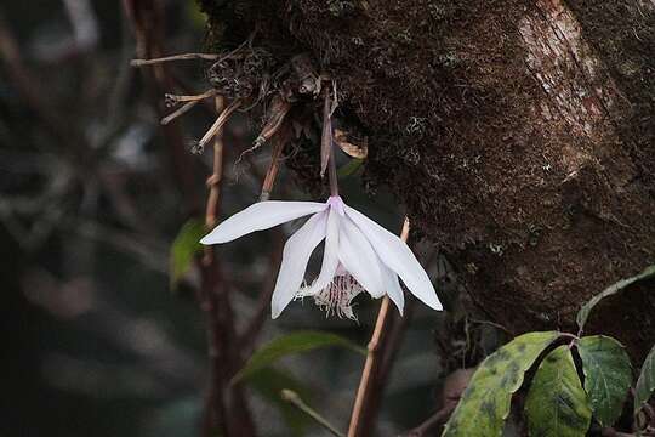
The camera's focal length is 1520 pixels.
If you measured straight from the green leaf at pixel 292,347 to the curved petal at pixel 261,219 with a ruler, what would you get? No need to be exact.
17 cm
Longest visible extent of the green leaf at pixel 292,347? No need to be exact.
6 cm
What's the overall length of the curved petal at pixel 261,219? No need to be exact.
4 cm
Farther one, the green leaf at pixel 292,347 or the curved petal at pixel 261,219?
the green leaf
